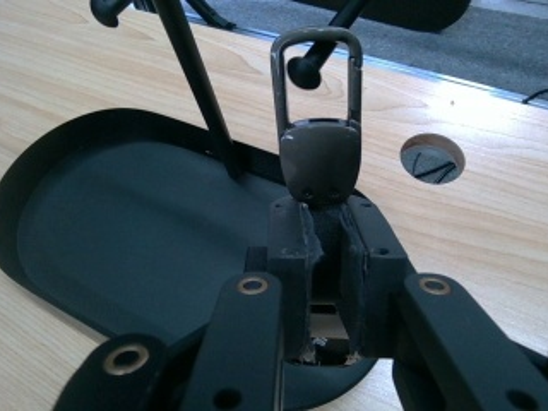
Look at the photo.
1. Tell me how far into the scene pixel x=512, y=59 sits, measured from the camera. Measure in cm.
118.6 centimetres.
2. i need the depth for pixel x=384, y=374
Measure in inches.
8.6 inches.
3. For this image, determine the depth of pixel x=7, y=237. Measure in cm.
28.0 centimetres.
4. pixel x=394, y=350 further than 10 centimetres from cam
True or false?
False.
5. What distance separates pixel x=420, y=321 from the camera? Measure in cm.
6.3 centimetres.
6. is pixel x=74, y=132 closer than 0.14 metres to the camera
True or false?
False.
